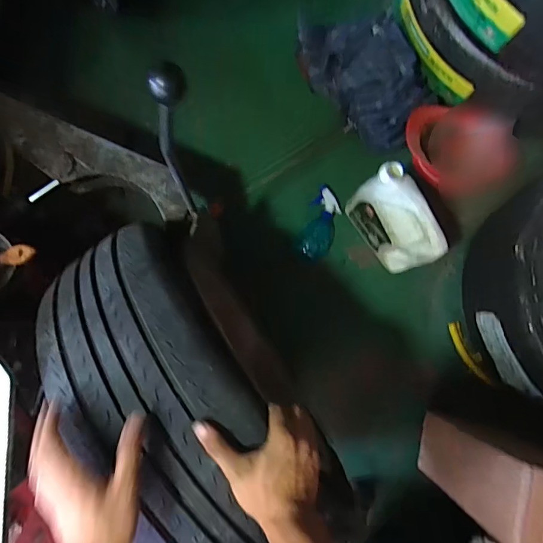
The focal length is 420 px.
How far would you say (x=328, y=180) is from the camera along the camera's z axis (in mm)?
1139

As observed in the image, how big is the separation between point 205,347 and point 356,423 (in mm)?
729

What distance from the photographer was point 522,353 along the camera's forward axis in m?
0.883

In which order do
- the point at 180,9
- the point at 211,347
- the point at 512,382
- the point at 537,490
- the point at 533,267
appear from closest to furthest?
the point at 211,347, the point at 537,490, the point at 533,267, the point at 512,382, the point at 180,9

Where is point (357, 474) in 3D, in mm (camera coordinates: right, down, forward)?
(218, 515, 1065)

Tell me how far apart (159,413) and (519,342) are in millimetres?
765

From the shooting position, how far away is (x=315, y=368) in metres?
1.108

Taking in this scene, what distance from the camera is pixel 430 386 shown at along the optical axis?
109.5 centimetres

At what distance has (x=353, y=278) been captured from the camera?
1115 millimetres

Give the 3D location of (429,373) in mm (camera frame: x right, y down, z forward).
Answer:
(414, 267, 1099)

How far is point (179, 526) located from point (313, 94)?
104.2 cm

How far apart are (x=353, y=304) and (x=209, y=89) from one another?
0.710 m

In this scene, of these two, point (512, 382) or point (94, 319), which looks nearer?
point (94, 319)

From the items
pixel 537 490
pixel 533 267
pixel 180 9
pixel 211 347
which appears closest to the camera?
pixel 211 347

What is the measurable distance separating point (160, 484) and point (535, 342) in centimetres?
75.2

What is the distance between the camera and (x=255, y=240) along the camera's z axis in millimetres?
1132

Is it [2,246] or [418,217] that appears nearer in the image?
[2,246]

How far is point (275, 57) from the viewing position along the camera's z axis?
1.141m

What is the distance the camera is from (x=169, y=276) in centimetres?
56.3

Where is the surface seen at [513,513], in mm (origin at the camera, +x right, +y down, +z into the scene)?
(405, 405, 701)

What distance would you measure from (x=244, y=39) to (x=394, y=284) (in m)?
0.773

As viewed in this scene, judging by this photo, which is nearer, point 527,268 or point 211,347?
point 211,347

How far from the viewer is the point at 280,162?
113.1 centimetres
